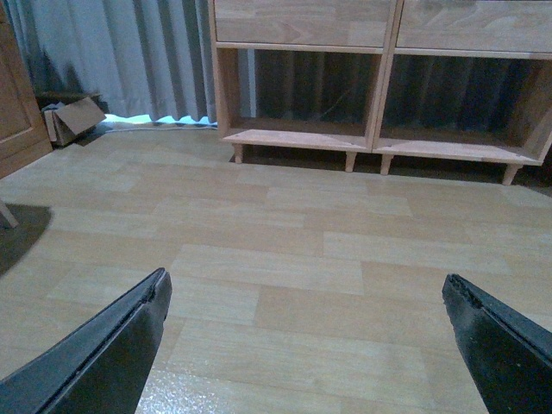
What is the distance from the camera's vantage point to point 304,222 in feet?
3.456

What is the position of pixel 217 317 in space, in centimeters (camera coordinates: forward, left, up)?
(74.4, 12.5, -23.1)

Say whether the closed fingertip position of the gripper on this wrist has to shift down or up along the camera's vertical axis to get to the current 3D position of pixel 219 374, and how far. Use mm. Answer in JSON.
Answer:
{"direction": "down", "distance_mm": 281}

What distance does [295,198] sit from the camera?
3.866ft

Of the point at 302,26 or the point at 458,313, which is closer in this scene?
the point at 458,313

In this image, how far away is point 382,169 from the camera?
134.7 centimetres

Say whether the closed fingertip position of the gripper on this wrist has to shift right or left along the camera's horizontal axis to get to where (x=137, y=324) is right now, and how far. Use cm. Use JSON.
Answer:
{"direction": "left", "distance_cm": 4.1}

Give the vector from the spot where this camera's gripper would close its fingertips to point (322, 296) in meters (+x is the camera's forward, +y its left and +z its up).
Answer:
(0.701, -0.100, -0.177)

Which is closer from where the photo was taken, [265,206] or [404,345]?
[404,345]

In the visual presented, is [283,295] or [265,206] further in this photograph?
[265,206]

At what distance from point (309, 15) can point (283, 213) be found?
62.1cm

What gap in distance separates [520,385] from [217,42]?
1245 mm

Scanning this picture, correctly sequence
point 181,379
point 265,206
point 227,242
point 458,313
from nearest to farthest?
1. point 458,313
2. point 181,379
3. point 227,242
4. point 265,206

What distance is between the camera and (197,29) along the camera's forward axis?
150.9 centimetres

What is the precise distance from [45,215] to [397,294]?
1.057 m

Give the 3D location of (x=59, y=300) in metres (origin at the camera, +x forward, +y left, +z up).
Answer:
(0.774, 0.489, -0.203)

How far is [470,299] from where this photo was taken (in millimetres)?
90

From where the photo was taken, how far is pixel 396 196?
3.970ft

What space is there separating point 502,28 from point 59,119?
1.678m

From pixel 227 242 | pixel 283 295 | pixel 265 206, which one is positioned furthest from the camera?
pixel 265 206

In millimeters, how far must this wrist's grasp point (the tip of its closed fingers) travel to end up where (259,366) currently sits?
613

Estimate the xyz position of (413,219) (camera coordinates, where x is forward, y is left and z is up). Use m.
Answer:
(1.078, -0.434, -0.026)

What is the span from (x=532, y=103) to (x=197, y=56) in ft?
4.576

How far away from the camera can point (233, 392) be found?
605mm

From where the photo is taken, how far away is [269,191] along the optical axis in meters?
1.218

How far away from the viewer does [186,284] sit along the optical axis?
82.5 centimetres

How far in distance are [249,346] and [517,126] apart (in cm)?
139.6
